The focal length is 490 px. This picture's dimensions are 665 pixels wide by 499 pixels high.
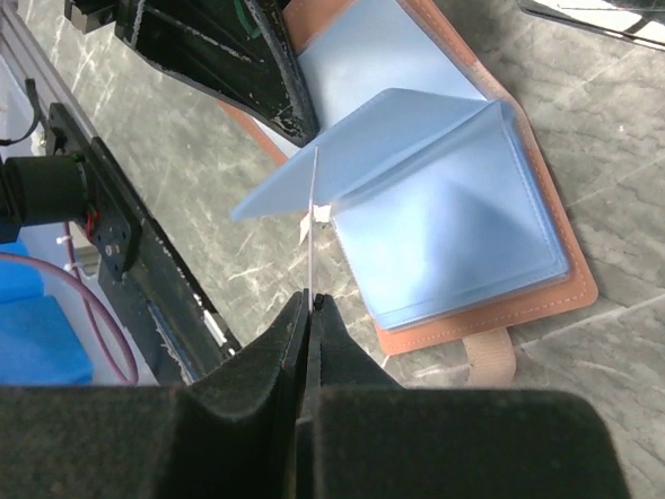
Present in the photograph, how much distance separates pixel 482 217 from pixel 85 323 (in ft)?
1.672

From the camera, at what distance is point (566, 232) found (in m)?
0.173

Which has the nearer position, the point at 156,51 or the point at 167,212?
the point at 156,51

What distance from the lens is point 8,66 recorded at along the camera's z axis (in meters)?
0.593

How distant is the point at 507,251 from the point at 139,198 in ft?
1.099

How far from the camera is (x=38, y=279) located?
61.2 centimetres

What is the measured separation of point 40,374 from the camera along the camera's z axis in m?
0.525

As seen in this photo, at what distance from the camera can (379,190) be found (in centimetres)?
20.8

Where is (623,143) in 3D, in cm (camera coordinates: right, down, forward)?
(9.6, -3.5, 16.0)

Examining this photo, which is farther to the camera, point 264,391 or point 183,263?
point 183,263

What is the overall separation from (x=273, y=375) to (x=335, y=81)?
0.452 ft

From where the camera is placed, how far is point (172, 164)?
1.195ft

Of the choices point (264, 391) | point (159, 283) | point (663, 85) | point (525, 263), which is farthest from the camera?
point (159, 283)

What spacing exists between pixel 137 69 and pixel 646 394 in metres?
0.386

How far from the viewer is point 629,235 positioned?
0.164 meters

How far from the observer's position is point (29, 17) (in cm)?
52.8

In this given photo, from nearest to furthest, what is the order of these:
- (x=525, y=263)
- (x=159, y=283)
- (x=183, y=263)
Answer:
(x=525, y=263), (x=183, y=263), (x=159, y=283)

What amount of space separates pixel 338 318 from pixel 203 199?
0.809 ft

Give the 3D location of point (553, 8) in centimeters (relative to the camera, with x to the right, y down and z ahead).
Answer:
(7.5, -8.2, 16.3)

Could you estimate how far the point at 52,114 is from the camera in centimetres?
49.5

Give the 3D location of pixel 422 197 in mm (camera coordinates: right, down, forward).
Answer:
(37, -21, 198)

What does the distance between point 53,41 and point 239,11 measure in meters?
0.421

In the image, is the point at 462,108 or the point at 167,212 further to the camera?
the point at 167,212
